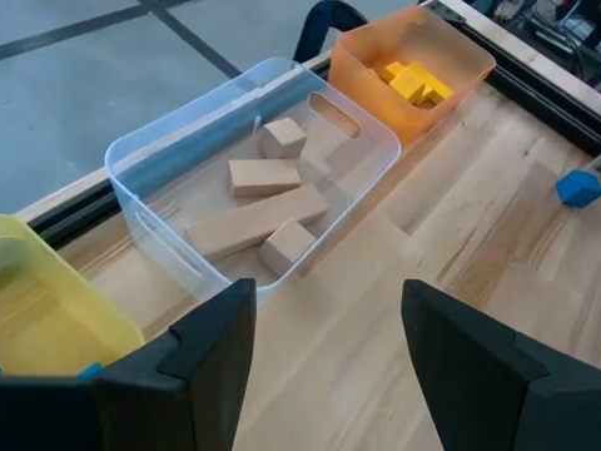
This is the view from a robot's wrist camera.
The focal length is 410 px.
* **the yellow bin at <9, 301> separation from fingertips:** 25.1 cm
